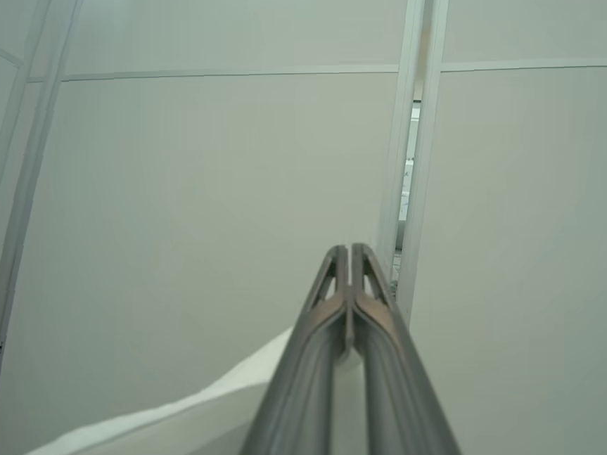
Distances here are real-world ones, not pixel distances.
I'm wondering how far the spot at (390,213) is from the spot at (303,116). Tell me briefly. Best guess: 29.1 centimetres.
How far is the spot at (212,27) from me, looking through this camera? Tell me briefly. Roughly 88.2 centimetres.
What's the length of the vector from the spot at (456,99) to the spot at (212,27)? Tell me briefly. Around 62.4 centimetres, point to point.
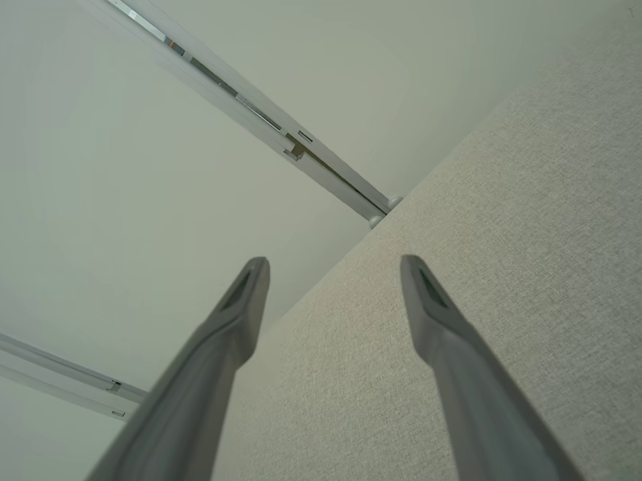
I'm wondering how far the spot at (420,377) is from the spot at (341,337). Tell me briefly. Best guess: 13.0 centimetres.
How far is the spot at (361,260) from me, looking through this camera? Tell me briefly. Roughly 46.3 centimetres.
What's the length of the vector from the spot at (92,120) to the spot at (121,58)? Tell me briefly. Around 14.6 centimetres, point to point.
